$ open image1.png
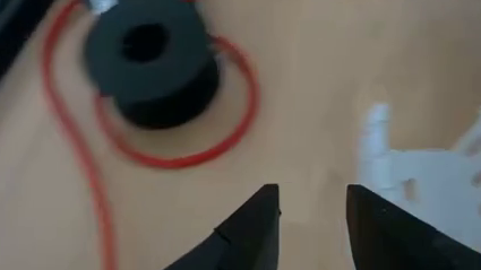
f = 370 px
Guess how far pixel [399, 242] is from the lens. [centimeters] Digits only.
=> 6.7
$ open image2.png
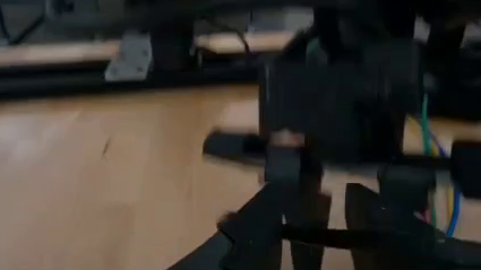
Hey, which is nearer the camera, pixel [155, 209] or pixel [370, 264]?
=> pixel [370, 264]
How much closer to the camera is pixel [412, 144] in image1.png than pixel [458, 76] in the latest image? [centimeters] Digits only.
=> 23.1
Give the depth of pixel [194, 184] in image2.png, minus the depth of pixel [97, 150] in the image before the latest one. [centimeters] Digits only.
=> 12.1
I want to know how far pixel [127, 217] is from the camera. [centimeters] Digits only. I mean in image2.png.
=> 29.8
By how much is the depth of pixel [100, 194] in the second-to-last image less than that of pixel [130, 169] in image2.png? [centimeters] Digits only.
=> 15.5
